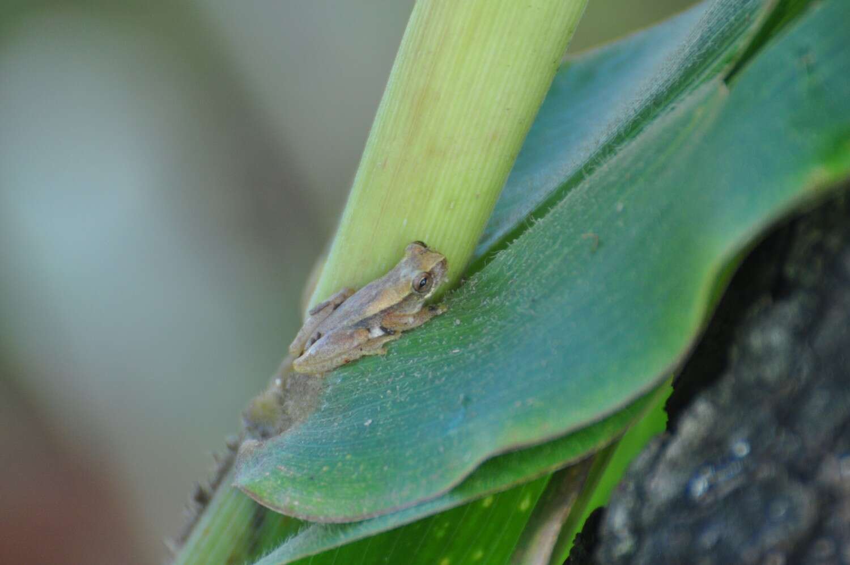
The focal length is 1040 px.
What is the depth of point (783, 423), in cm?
9.3
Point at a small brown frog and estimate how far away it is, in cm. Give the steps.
Position in the image: (370, 313)
Edges: (292, 366), (445, 262)
Apparent size = sqrt((445 - 292)^2 + (366 - 262)^2) = 185 px
True size ≈ 2.3 cm
Depth = focal length * true size / apparent size = 1040 * 2.3 / 185 = 12.9 cm
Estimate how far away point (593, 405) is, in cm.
9.2
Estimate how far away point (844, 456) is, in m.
0.090
